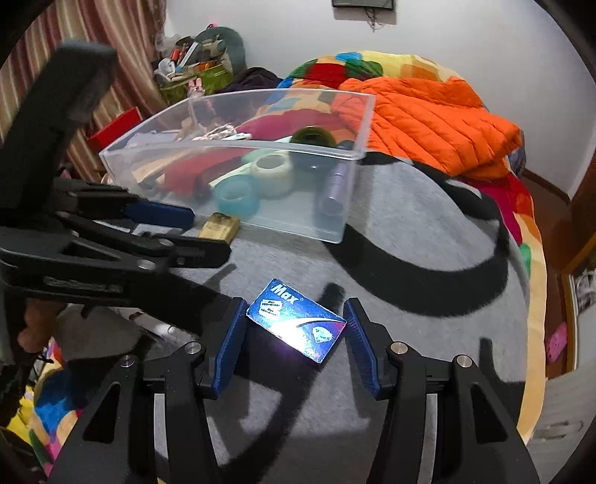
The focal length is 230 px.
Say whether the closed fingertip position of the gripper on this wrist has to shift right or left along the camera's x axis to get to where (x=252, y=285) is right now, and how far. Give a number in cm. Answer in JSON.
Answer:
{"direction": "left", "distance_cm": 2.7}

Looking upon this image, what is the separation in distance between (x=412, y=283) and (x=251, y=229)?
0.12m

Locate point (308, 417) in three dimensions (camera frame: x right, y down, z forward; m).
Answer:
(0.008, 0.085, 0.091)

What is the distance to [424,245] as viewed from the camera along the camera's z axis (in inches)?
6.04

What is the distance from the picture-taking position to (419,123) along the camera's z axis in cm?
35.6

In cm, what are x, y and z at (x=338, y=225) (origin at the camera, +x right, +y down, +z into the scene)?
(2.9, -1.4, 14.7)

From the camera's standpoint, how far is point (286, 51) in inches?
49.56

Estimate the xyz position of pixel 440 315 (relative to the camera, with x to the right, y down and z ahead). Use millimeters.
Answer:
(93, 43, 119)

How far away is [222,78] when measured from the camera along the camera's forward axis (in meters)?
1.35

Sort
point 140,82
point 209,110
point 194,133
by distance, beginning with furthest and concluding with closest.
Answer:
point 140,82, point 194,133, point 209,110

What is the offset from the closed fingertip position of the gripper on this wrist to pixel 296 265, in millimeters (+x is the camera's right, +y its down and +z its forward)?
(1, -24, 22)

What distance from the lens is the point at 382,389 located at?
2.40 inches

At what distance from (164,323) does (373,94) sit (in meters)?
0.56

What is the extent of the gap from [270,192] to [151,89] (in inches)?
79.10

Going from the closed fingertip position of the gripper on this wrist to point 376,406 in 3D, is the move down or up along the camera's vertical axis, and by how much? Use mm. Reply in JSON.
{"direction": "down", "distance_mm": 45}

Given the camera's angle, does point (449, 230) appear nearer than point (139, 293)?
No

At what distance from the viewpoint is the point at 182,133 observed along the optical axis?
272mm

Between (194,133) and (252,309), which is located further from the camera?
(194,133)

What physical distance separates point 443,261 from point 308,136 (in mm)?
142

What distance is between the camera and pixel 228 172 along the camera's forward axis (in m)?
0.14

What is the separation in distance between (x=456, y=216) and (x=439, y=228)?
0.86 inches

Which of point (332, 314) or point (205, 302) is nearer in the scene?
point (332, 314)

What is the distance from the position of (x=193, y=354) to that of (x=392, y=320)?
10.8 centimetres

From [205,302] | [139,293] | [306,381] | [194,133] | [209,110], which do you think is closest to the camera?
[139,293]

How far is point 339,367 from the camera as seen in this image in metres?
0.11

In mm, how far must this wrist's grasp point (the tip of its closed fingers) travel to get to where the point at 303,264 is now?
34

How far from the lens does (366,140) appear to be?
11.3cm
